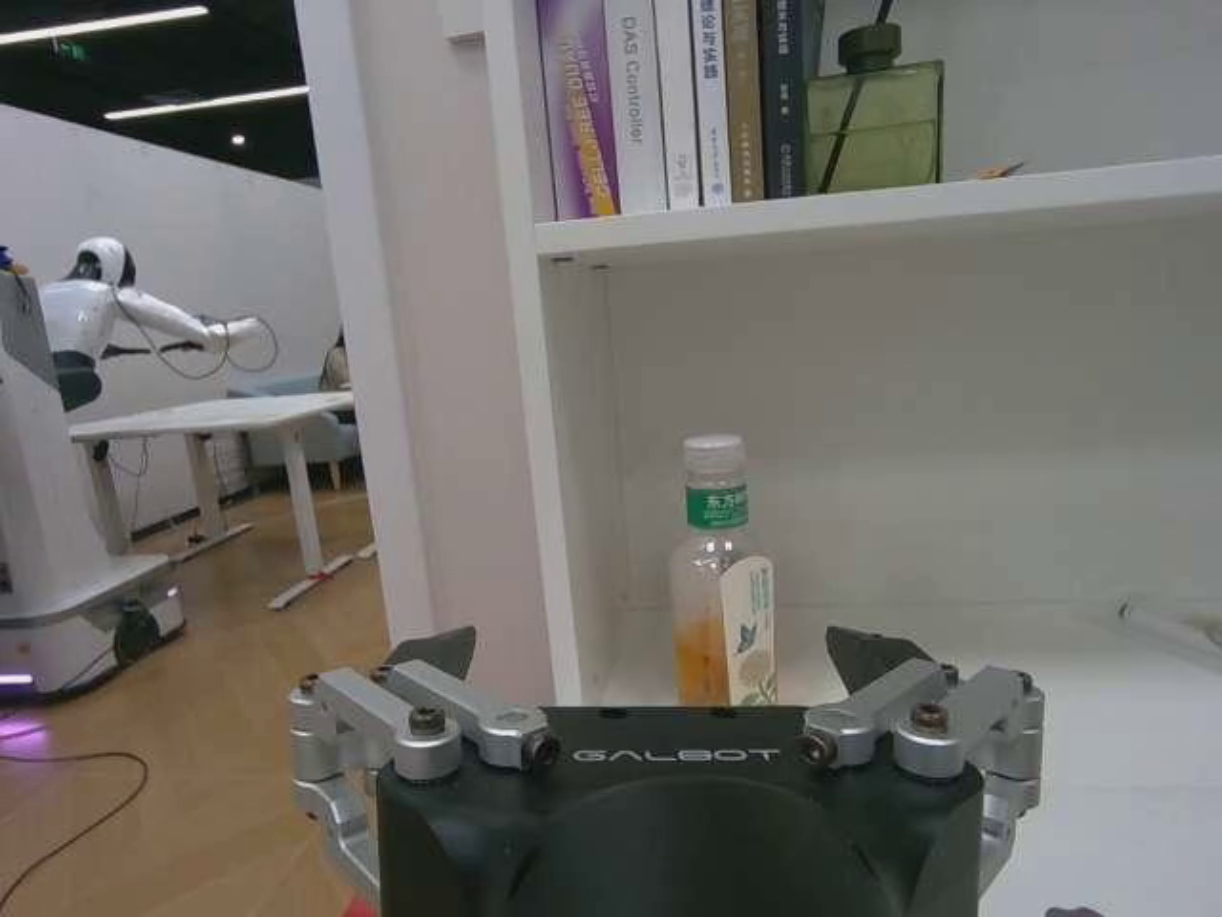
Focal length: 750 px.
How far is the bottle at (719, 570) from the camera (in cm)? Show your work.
Physical size ≈ 6.7 cm
Endpoints: (670, 572), (771, 569)
Apparent size = √((771 - 670)² + (572 - 569)²) = 101 px
Depth = focal length · physical size / apparent size = 750 · 6.7 / 101 = 49.8 cm
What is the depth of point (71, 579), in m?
2.321
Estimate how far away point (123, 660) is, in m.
2.453
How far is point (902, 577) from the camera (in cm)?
69.2
